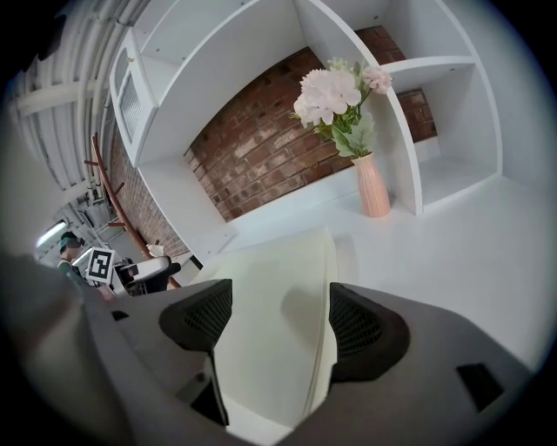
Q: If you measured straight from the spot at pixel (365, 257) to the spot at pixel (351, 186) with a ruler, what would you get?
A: 27.9 cm
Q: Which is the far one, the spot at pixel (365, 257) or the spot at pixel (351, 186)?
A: the spot at pixel (351, 186)
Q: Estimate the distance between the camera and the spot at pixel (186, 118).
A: 33.0 cm
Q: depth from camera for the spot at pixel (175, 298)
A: 4.7 cm
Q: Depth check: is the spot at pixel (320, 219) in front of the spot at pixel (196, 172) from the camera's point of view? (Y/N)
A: Y
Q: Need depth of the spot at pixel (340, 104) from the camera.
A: 12.2 cm
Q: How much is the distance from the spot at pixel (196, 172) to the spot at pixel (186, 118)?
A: 37.4 cm
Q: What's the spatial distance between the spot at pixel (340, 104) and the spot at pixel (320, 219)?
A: 29.4 cm
